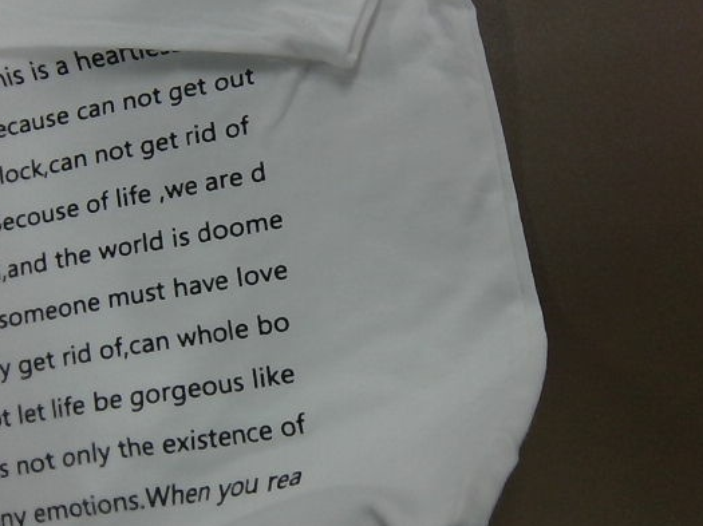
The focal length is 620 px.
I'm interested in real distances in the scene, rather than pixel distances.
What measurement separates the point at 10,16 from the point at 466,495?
0.300m

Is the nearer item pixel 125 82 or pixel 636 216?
pixel 636 216

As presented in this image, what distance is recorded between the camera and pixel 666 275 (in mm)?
252

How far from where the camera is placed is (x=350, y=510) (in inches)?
9.56

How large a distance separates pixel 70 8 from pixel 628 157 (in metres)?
0.263

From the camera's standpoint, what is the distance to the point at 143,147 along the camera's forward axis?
277mm

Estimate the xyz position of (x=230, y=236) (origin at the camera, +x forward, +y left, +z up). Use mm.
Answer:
(271, 53, 12)

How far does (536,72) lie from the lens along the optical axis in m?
0.263

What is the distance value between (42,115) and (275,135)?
4.38 inches

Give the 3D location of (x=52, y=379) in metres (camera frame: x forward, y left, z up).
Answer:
(0.277, 0.132, -0.052)

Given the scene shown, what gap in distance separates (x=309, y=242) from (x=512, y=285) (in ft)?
0.286

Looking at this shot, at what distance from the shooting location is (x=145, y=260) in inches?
10.81

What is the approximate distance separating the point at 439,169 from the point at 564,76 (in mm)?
66

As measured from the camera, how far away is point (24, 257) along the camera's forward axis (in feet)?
0.925

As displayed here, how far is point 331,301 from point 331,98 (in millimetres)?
91

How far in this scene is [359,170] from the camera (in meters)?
0.269

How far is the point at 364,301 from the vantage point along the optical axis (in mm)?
264

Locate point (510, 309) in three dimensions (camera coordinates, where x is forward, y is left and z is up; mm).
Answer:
(256, -66, -19)

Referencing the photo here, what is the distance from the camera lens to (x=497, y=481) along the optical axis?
24.4cm

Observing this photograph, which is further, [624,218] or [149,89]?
[149,89]

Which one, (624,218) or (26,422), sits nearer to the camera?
(624,218)
